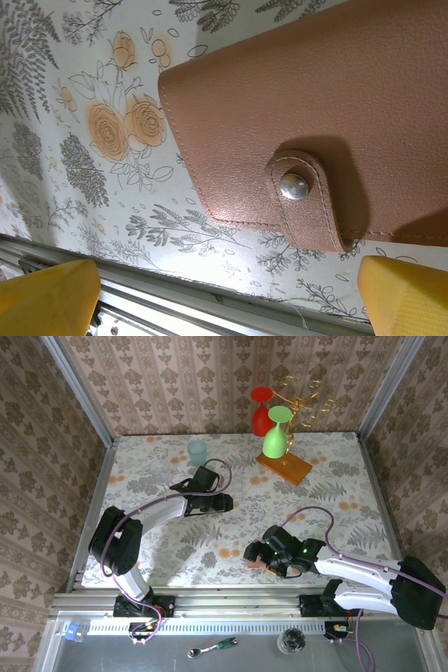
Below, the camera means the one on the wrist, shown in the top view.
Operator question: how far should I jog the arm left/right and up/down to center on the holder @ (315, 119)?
right by 2.7 centimeters; up by 4.9 centimeters
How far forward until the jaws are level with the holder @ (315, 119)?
1.4 centimeters
